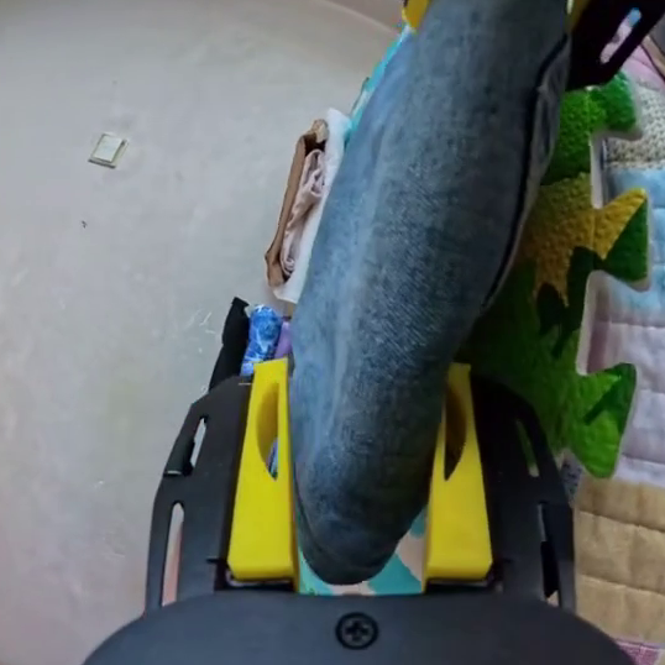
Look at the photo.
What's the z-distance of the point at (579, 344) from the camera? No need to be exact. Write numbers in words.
Fifteen centimetres.

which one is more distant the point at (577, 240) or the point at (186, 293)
The point at (186, 293).

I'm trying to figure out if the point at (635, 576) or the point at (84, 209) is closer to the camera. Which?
The point at (635, 576).

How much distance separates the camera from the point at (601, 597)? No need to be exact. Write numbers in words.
Twelve centimetres.

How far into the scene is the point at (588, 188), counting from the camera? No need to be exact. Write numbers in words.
Fifteen centimetres.

